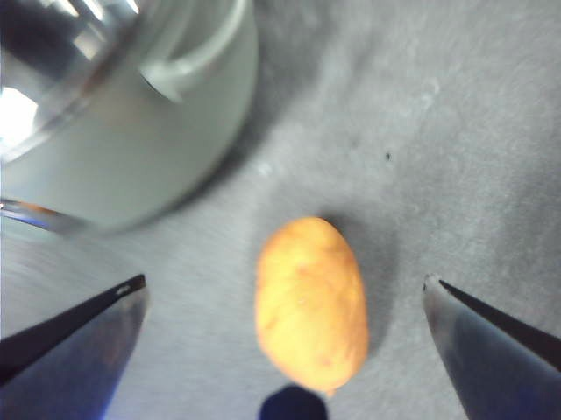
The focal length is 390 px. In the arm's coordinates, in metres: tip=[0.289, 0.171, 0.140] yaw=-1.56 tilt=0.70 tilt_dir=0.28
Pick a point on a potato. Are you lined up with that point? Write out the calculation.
Potato: pixel (310, 302)
Where the gripper would land if lowered vertically: (317, 301)
Gap right in the picture ~ -0.003 m
Gap up in the picture ~ 0.000 m
Picture right, in the arm's axes = (cos(yaw), sin(yaw)) = (cos(-1.56), sin(-1.56)) = (0.011, -1.000)
Picture up, in the arm's axes = (-sin(yaw), cos(yaw)) = (1.000, 0.011)
Move = gap right * picture right + gap up * picture up = -0.003 * (0.011, -1.000) + 0.000 * (1.000, 0.011) = (0.000, 0.003) m
New position = tip + move = (0.289, 0.171) + (0.000, 0.003) = (0.289, 0.174) m
Length of the move = sqrt(0.000**2 + 0.003**2) = 0.003 m
Lined up (within 0.02 m)? 0.003 < 0.02, so yes
